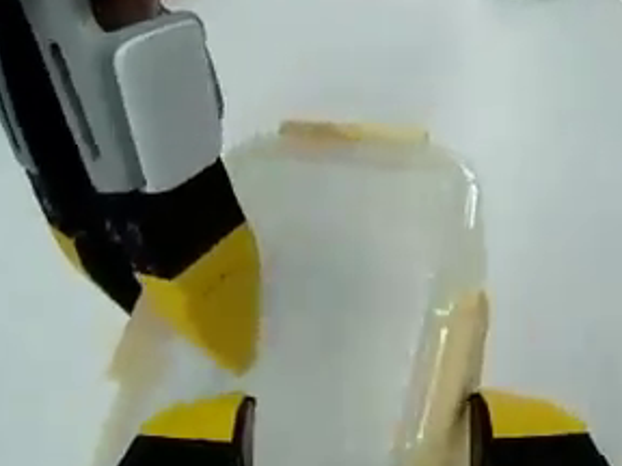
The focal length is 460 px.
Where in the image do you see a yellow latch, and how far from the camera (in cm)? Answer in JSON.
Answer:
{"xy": [450, 348], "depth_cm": 13.3}

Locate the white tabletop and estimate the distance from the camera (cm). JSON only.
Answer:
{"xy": [562, 158], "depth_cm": 22.3}

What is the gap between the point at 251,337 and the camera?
123mm

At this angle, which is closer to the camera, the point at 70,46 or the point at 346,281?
the point at 70,46

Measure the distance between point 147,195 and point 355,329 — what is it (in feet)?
0.473

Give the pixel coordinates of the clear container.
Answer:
(346, 309)

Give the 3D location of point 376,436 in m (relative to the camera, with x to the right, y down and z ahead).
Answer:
(0.026, 0.090, 0.186)

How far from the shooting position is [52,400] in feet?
0.794

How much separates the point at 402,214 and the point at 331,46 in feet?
0.530

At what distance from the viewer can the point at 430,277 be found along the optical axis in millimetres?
215

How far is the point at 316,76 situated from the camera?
1.021 ft

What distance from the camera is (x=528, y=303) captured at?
0.193m

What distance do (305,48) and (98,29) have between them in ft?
0.941

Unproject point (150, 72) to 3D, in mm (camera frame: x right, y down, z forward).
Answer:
(-29, -27, 73)

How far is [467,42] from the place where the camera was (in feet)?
0.948

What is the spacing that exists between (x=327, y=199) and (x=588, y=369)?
0.163 meters

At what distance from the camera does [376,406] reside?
19.3 centimetres

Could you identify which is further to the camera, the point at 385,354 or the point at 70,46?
the point at 385,354

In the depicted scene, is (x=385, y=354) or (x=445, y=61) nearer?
(x=385, y=354)

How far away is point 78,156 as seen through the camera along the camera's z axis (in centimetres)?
13.3
